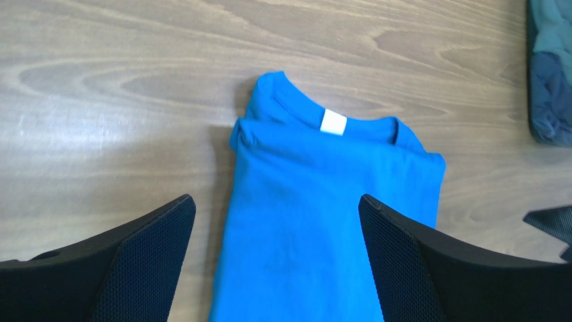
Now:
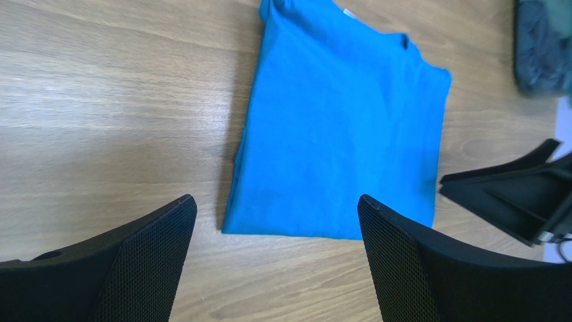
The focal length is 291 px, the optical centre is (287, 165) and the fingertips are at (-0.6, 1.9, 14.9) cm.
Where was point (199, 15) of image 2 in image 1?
[174, 147]
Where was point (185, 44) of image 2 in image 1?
[161, 177]
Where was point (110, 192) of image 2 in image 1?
out of view
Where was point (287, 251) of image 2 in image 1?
out of view
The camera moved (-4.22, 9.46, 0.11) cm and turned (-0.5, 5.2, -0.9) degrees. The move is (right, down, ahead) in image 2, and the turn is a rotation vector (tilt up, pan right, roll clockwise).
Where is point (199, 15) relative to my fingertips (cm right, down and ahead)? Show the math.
Match in image 1: (174, 147)
Lens distortion: small
Without the rotation = (174, 147) rotated by (0.5, -5.2, 0.9) degrees = (143, 142)
Disparity in y = 142 − 15 = 127 px
Pixels from centre = 142 − 165 = -23 px
Depth = (focal length × move down − pixels from centre × move ahead) / disparity = (291 × 9.46 − (-23) × 0.11) / 127 = (2752.86 − (-2.53)) / 127 = 2755.39 / 127 = 21.7 cm
Right of the camera = (x − centre x) × depth / focal length = (199 − 287) × 21.7 / 291 = -6.6 cm
Down from the camera = (y − centre y) × depth / focal length = (15 − 165) × 21.7 / 291 = -11.2 cm
Offset = (right, down, depth) − fingertips = (-6.6, -11.2, 21.7) − (-0.6, 1.9, 14.9) = (-6.0, -13.1, 6.8) cm
Between the fingers? no
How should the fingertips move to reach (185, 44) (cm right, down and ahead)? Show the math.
Match in image 1: (161, 177)
Lens distortion: small
Without the rotation = (161, 177) rotated by (0.5, -5.2, 0.9) degrees = (128, 173)
Disparity in y = 173 − 44 = 129 px
Pixels from centre = 173 − 165 = 8 px
Depth = (focal length × move down − pixels from centre × move ahead) / disparity = (291 × 9.46 − 8 × 0.11) / 129 = (2752.86 − 0.88) / 129 = 2751.98 / 129 = 21.3 cm
Right of the camera = (x − centre x) × depth / focal length = (185 − 287) × 21.3 / 291 = -7.5 cm
Down from the camera = (y − centre y) × depth / focal length = (44 − 165) × 21.3 / 291 = -8.9 cm
Offset = (right, down, depth) − fingertips = (-7.5, -8.9, 21.3) − (-0.6, 1.9, 14.9) = (-6.9, -10.8, 6.4) cm
Between the fingers? no
